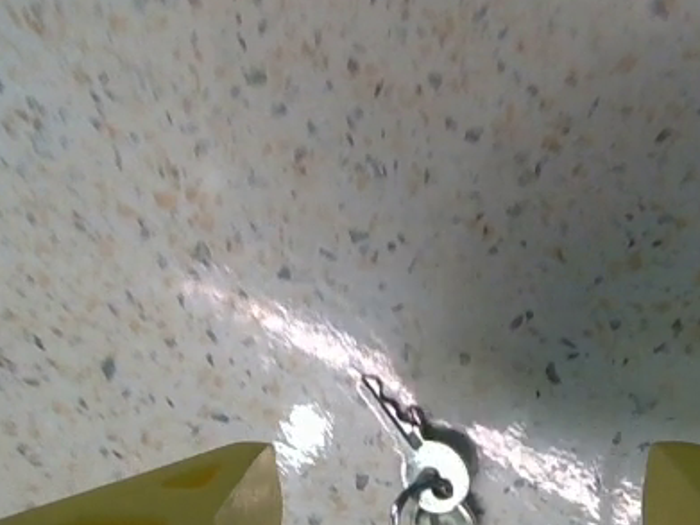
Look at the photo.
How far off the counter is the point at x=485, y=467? About 0 mm
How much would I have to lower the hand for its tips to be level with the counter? About 43 mm
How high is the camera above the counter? About 130 mm
